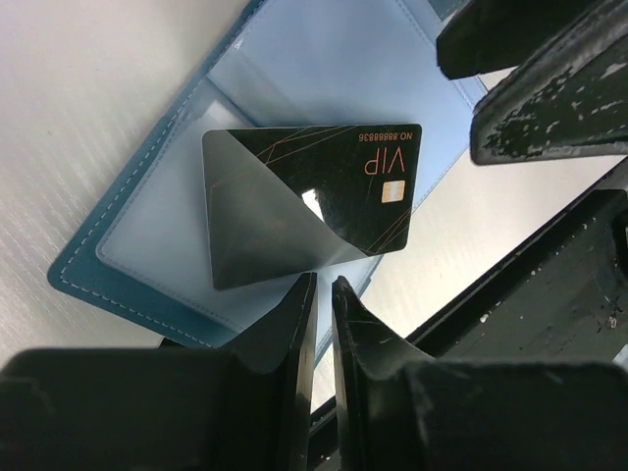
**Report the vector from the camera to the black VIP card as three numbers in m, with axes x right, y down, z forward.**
(-0.005, -0.013, 0.135)

